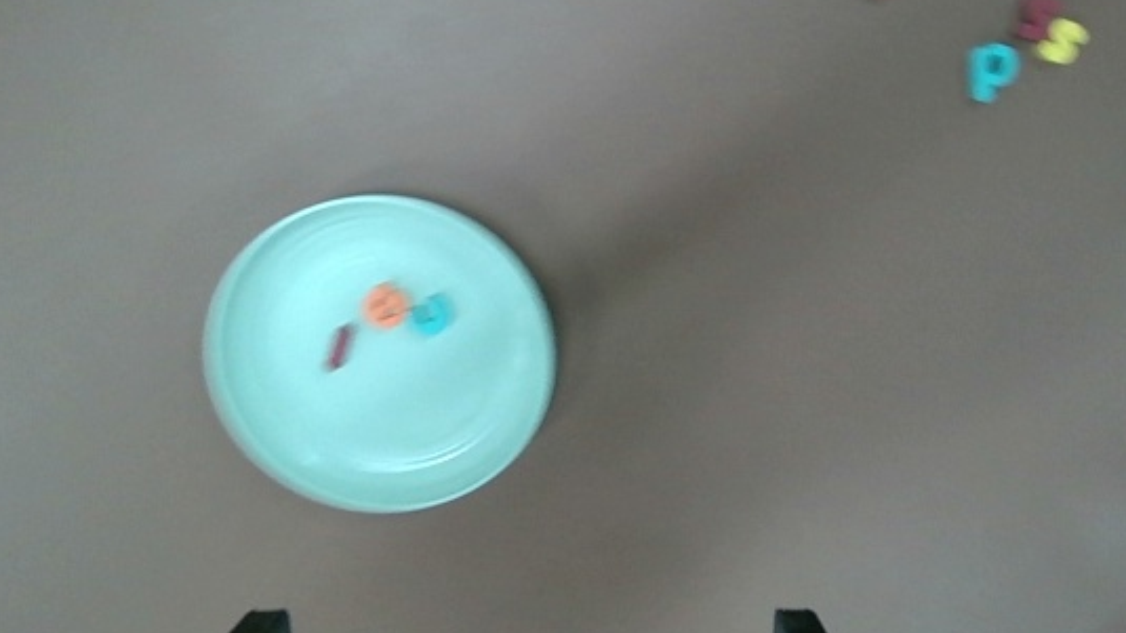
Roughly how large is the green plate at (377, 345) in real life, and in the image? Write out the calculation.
True size ~ 20.1 cm
Opposite edges: (205, 354), (554, 354)
Size in pixels = 554 - 205 = 349 px
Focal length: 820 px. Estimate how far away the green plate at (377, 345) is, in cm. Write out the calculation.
Distance = focal length * true size / size in pixels = 820 * 20.1 / 349 = 47.2 cm
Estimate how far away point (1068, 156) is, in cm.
50.8
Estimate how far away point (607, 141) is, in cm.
47.8
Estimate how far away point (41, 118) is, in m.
0.44
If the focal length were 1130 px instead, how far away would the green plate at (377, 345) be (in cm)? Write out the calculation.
Distance = focal length * true size / size in pixels = 1130 * 20.1 / 349 = 65.1 cm
